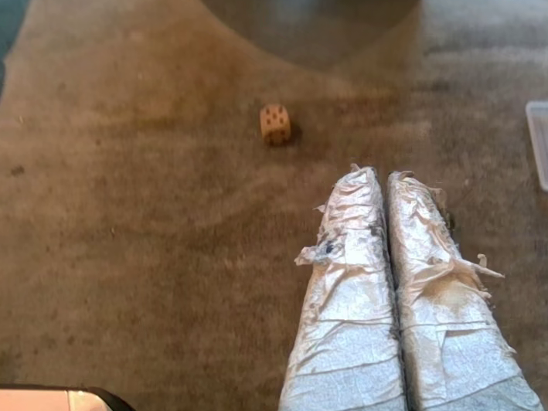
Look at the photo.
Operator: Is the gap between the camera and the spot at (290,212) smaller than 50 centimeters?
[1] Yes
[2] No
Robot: 2
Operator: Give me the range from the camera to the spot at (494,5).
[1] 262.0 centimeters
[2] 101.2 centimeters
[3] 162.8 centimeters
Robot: 2
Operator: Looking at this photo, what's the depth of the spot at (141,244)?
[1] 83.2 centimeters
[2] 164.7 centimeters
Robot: 1
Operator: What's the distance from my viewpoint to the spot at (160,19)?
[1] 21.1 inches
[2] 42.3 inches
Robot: 2
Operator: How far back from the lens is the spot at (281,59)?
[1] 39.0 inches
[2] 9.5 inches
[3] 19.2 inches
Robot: 1
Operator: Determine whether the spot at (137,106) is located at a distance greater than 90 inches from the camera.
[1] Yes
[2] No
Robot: 2
